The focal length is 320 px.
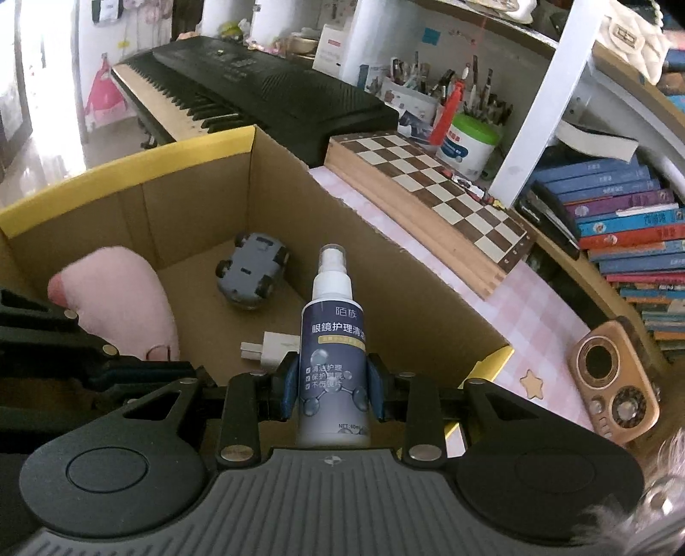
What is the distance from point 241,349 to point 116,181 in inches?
5.71

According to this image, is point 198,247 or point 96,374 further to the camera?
point 198,247

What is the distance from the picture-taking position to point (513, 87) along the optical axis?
49.0cm

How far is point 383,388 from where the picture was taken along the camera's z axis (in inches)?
3.88

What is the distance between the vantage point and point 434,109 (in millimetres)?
562

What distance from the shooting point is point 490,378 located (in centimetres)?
12.0

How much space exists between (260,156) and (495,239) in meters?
0.265

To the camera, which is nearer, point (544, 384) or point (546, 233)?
point (544, 384)

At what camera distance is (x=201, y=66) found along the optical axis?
587 millimetres

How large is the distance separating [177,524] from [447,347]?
0.154 metres

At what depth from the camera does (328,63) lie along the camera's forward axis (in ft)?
1.998

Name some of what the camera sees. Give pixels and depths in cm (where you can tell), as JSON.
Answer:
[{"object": "black keyboard", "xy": [257, 86], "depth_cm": 50.6}, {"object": "dark blue spray bottle", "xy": [334, 334], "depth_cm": 13.2}, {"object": "gold retro radio", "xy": [612, 381]}, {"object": "box", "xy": [129, 163], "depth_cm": 17.1}, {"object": "chessboard", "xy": [428, 188], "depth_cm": 36.2}]

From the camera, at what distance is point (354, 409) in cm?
11.2

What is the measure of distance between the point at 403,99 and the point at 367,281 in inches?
21.46

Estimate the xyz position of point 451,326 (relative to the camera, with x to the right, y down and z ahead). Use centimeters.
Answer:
(6.2, 2.2, 15.6)

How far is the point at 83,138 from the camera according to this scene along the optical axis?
64.64 inches

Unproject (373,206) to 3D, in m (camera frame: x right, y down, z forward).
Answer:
(0.054, -0.096, 0.384)

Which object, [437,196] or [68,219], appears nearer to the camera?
[68,219]
